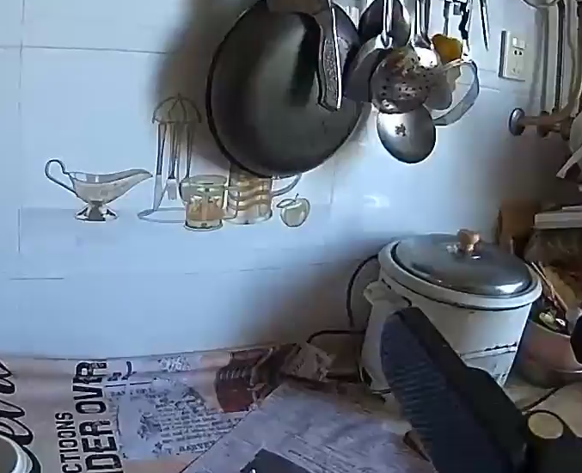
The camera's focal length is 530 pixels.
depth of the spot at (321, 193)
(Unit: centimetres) roughly 78.1 centimetres
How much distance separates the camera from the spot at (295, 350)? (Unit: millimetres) roughly 815 millimetres
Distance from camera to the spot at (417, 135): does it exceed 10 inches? yes
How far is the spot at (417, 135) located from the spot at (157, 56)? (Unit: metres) roughly 0.374 metres
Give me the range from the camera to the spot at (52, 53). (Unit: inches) roughly 21.2 inches
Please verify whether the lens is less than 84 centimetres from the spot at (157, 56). yes
